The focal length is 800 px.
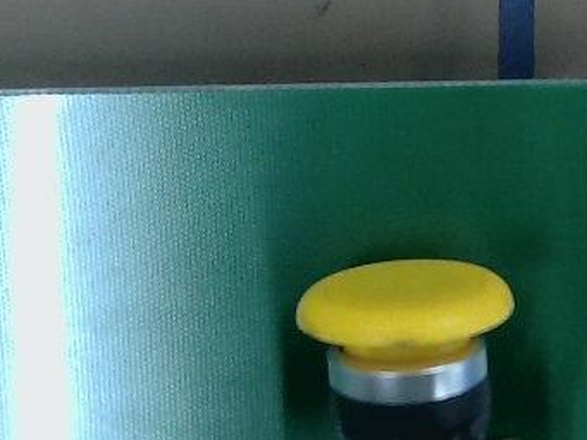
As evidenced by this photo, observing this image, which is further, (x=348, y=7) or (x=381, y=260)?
(x=348, y=7)

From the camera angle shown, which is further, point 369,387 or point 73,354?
point 73,354

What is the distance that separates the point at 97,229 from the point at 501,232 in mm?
84

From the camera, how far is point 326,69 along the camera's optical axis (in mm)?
232

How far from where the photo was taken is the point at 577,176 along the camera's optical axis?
0.521 ft

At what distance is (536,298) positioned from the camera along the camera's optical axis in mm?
163

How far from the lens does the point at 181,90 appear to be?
166 mm

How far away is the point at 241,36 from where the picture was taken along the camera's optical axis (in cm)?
23.4

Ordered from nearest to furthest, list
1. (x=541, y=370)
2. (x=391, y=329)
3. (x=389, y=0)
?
(x=391, y=329) < (x=541, y=370) < (x=389, y=0)

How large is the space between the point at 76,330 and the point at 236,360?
3.4 centimetres

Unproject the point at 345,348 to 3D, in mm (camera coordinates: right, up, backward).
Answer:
(10, -24, -151)

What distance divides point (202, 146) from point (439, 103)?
0.050 meters

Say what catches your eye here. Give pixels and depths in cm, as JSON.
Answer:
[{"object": "yellow-capped button", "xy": [405, 313], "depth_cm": 14.4}]

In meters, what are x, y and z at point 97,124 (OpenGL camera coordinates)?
(-0.040, 0.020, -0.170)

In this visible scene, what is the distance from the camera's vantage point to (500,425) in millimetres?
166

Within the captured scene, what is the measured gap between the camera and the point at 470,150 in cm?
16.1

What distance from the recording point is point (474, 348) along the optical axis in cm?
14.5

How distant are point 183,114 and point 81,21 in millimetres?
89
